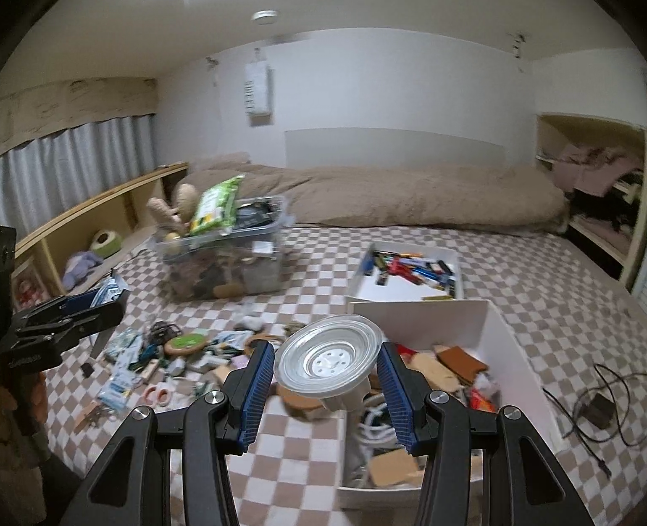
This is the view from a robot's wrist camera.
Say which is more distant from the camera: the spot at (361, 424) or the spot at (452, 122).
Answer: the spot at (452, 122)
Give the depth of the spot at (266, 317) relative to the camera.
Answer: around 59.3 centimeters
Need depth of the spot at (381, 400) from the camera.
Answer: around 32.9 centimeters
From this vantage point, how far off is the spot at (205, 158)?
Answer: around 123.8 centimeters
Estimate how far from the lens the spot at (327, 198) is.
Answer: around 106.5 centimeters
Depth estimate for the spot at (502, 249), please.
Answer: around 79.3 centimeters
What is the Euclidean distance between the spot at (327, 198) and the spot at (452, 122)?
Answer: around 77.0 centimeters
